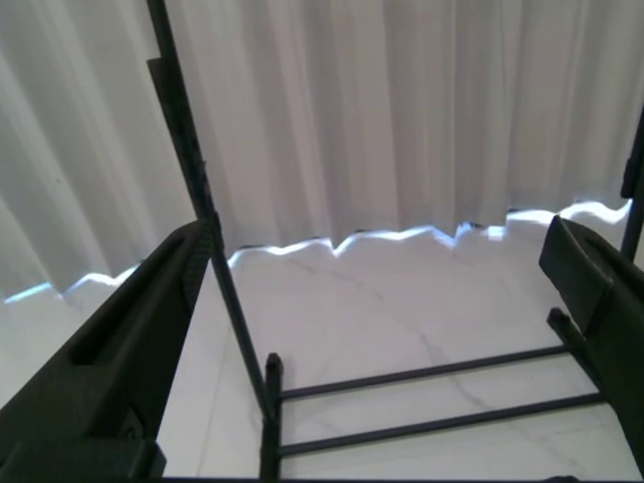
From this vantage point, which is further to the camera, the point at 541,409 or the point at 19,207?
the point at 19,207

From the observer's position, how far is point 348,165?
50.55 inches

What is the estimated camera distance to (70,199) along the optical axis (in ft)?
4.12

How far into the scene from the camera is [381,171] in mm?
1290

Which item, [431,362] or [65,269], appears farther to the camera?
[65,269]

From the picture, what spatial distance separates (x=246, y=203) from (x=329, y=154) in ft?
0.94

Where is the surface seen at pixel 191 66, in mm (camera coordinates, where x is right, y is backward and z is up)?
(-323, -1105, 437)

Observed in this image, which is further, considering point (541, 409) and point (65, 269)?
point (65, 269)

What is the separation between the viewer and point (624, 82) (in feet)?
3.96

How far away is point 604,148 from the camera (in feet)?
4.33

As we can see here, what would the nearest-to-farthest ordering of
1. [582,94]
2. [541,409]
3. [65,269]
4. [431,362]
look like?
[541,409] → [431,362] → [582,94] → [65,269]

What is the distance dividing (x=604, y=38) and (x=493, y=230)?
0.62 meters

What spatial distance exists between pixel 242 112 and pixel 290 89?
141 mm

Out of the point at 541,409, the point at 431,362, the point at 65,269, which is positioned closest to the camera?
the point at 541,409

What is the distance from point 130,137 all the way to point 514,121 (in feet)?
3.52

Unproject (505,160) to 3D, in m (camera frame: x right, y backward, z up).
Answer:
(0.552, -1.283, 0.244)

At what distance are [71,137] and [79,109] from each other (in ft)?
0.28

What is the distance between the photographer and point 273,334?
117.5cm

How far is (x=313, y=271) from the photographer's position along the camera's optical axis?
4.570 feet

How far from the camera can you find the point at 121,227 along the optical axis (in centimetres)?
134.0

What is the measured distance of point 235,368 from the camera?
108.2cm

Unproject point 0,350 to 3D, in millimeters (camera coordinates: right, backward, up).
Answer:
(-884, -1245, -302)

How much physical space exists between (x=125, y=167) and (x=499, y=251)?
1.13 m
